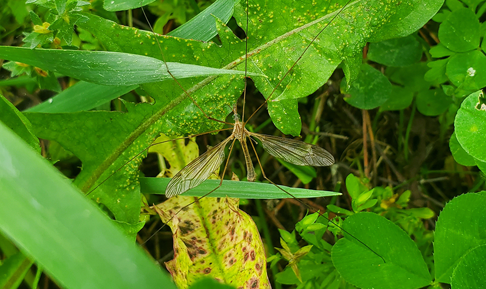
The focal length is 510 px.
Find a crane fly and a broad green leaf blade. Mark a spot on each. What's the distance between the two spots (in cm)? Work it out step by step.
Crane fly: pixel (241, 134), depth: about 12.1 cm
Broad green leaf blade: pixel (233, 189), depth: about 10.9 cm
Offset across the image: about 1.2 cm
Depth offset = 12.1 - 10.9 = 1.2 cm
Total distance = sqrt(offset across the image^2 + depth offset^2) = sqrt(1.2^2 + 1.2^2) = 1.7 cm
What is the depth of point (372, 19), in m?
0.11
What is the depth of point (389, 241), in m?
0.11
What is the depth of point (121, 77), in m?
0.10
